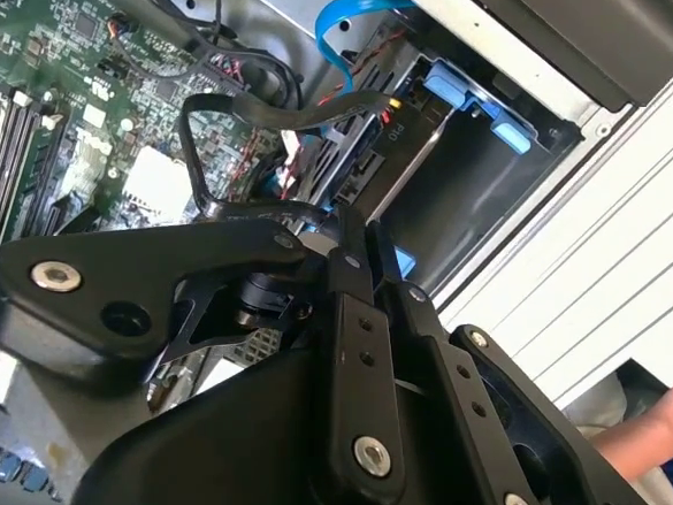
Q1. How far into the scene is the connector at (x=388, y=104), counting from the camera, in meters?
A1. 0.17 m

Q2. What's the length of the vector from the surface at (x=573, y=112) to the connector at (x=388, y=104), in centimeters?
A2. 7 cm

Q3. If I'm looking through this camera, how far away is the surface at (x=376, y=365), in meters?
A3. 0.09 m

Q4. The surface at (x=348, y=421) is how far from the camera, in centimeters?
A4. 7 cm

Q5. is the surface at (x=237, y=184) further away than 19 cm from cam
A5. Yep

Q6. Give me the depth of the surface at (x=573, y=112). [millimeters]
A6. 162 mm

